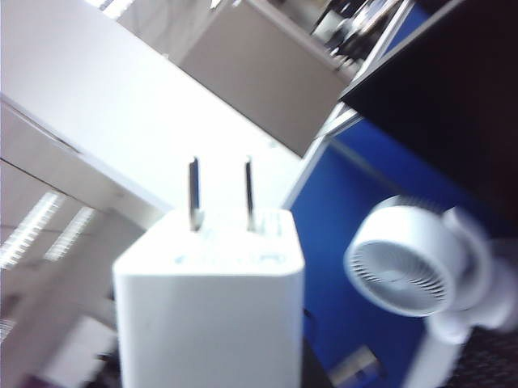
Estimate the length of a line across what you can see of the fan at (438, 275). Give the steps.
True size ≈ 21.0 cm
Endpoints: (416, 316), (470, 217)
Size in pixels = √((470 - 416)² + (316 - 217)²) = 113 px
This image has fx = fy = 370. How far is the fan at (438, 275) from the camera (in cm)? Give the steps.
Depth = focal length × true size / size in pixels = 370 × 21.0 / 113 = 68.8 cm
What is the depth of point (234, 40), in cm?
199.2
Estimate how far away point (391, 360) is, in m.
0.818
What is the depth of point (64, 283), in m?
4.801
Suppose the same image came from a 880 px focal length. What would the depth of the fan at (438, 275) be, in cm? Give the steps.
Depth = focal length × true size / size in pixels = 880 × 21.0 / 113 = 163.5 cm
